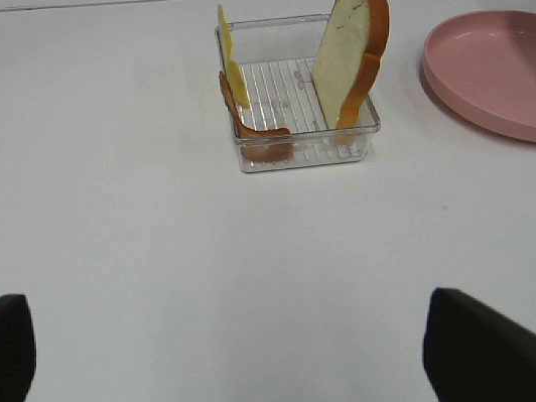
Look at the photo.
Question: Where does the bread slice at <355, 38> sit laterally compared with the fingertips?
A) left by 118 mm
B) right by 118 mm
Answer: B) right by 118 mm

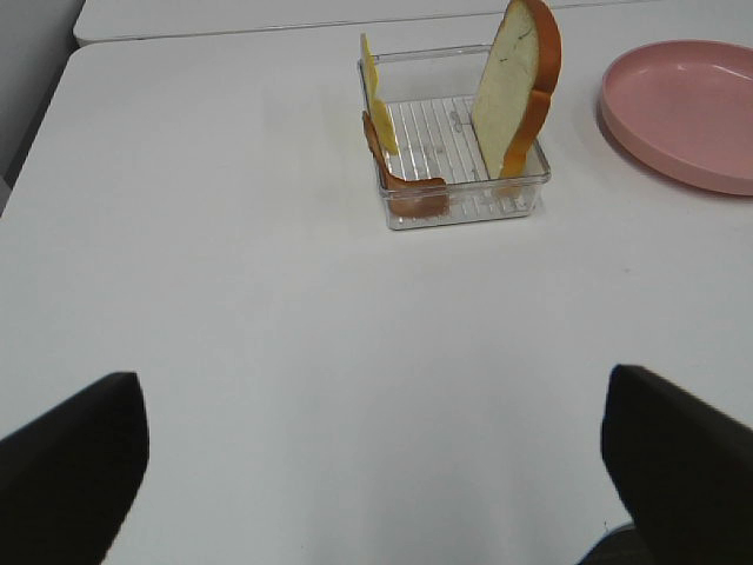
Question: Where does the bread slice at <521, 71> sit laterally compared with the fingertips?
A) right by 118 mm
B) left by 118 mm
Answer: A) right by 118 mm

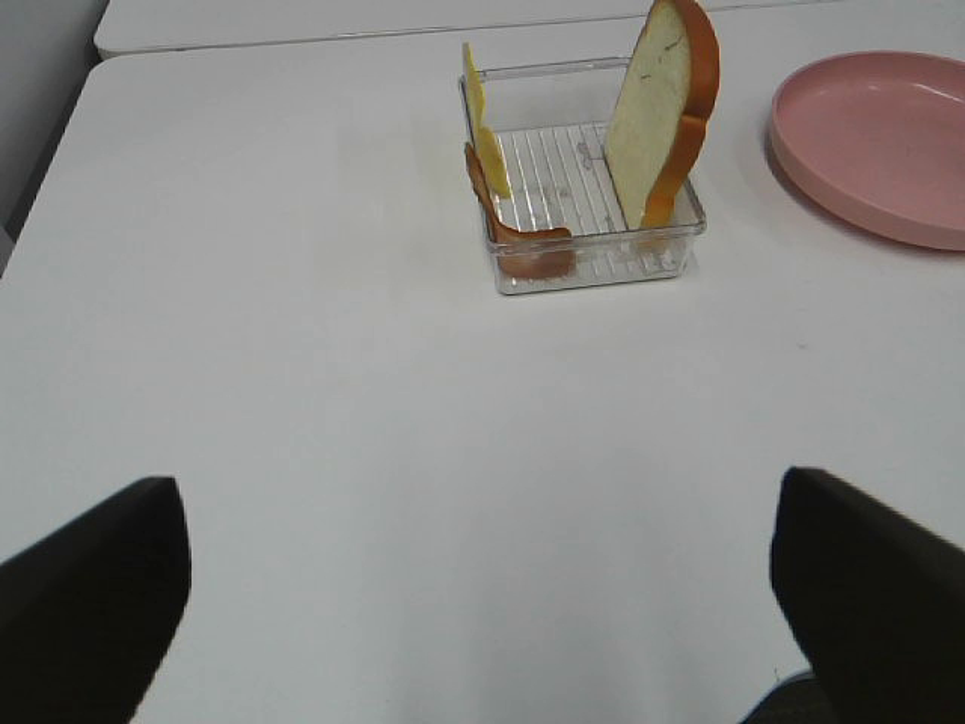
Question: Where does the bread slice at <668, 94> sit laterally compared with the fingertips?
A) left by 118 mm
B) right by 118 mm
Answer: B) right by 118 mm

